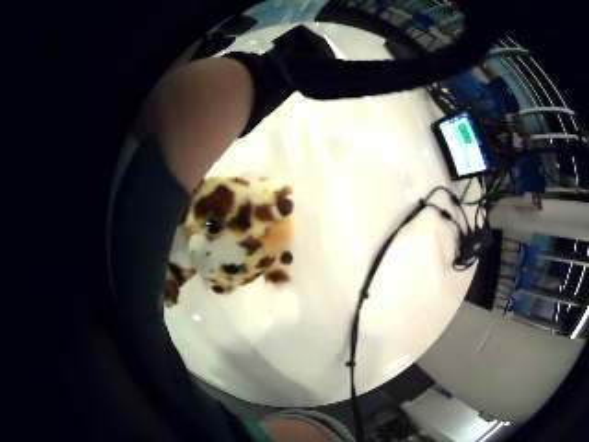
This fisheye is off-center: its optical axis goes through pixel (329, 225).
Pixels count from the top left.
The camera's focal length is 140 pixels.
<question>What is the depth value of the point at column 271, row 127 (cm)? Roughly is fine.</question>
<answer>14 cm.</answer>
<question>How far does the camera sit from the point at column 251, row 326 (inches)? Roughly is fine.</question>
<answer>5 in.</answer>
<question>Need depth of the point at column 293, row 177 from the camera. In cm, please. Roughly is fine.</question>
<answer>14 cm.</answer>
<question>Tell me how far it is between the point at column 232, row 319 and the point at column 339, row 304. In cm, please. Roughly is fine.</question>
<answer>14 cm.</answer>
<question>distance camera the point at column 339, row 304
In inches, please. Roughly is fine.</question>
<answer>6 in.</answer>
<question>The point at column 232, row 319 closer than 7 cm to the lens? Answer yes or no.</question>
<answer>No.</answer>
